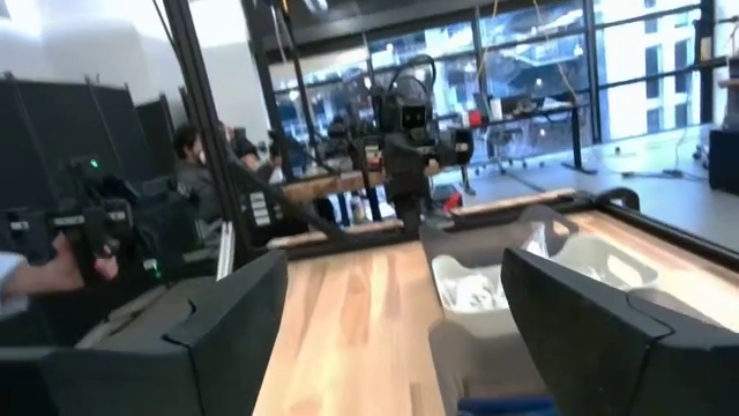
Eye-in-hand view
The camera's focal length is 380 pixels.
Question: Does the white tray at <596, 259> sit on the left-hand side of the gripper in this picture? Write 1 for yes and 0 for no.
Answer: 0

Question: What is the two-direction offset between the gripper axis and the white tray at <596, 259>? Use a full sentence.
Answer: It's 249 mm to the right and 150 mm down in the gripper's frame.

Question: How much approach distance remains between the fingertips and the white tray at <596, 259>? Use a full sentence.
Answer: Measured along the approach axis, the fingertips are short of the white tray at <596, 259> by 284 mm.

